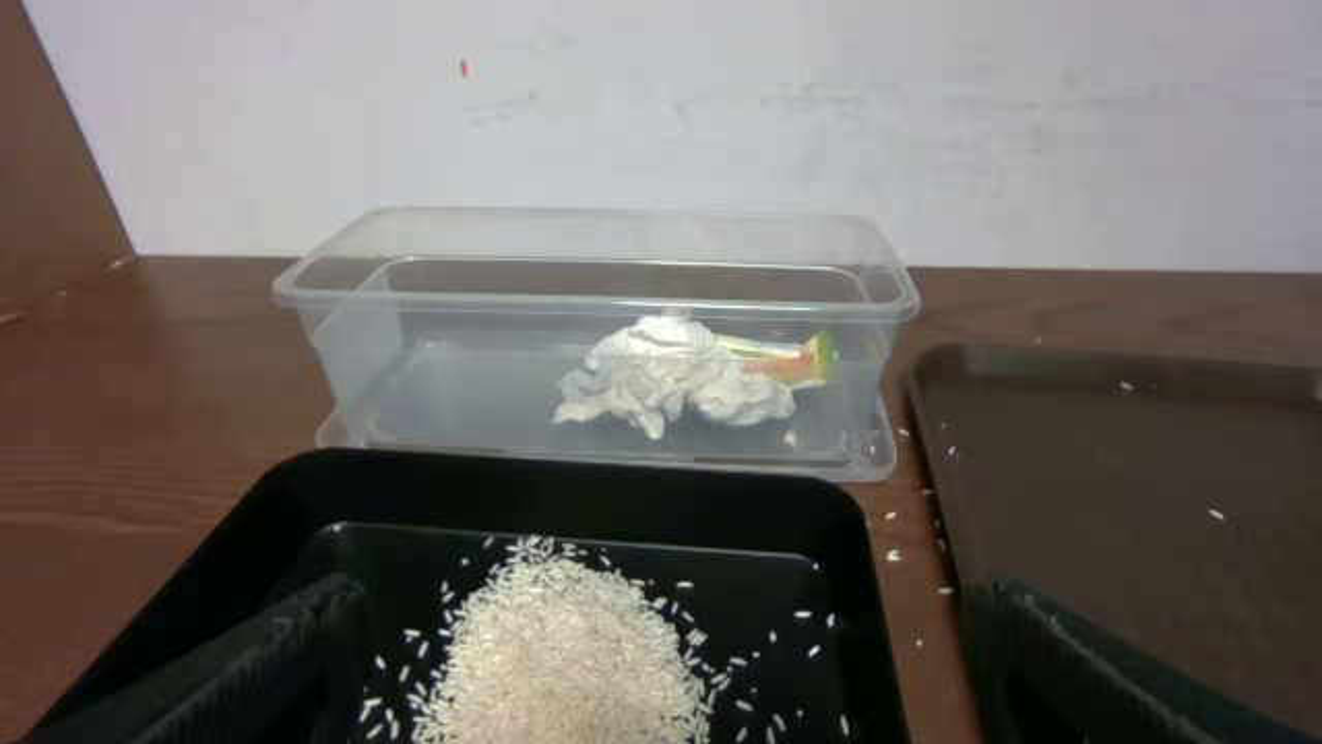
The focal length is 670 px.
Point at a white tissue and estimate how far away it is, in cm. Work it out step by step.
Position in the image: (657, 364)
Edges: (584, 365), (791, 399)
Apparent size = sqrt((791 - 584)**2 + (399 - 365)**2) = 210 px
Physical size ~ 10.8 cm
Depth = focal length * physical size / apparent size = 670 * 10.8 / 210 = 34.5 cm
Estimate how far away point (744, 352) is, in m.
0.330
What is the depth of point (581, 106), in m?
0.546
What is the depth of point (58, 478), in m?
0.367
